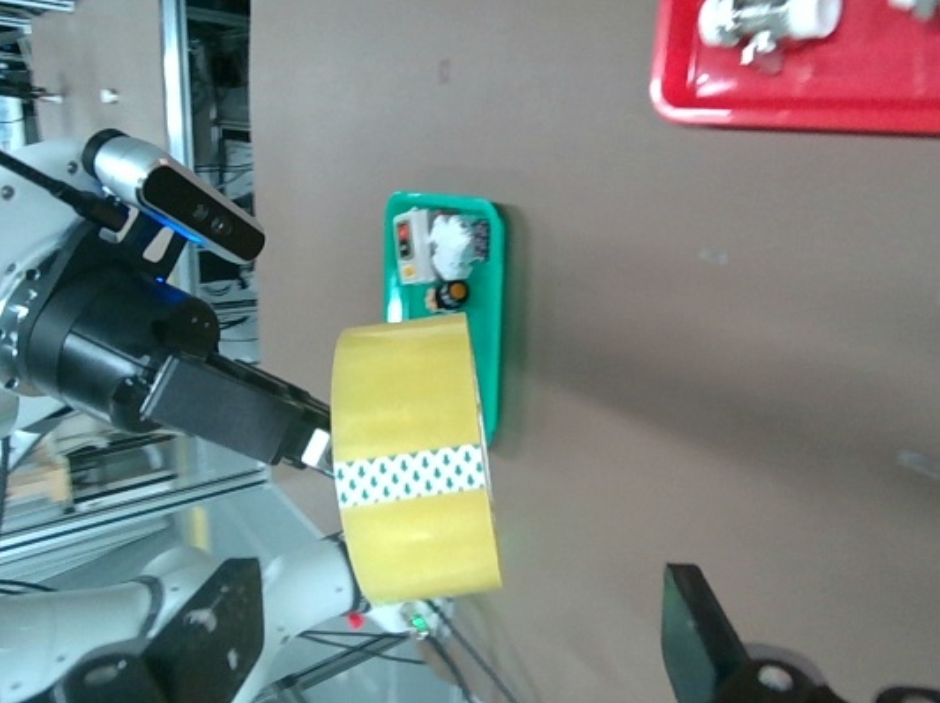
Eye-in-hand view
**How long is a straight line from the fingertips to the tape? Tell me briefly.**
Looks like 3.3 in.

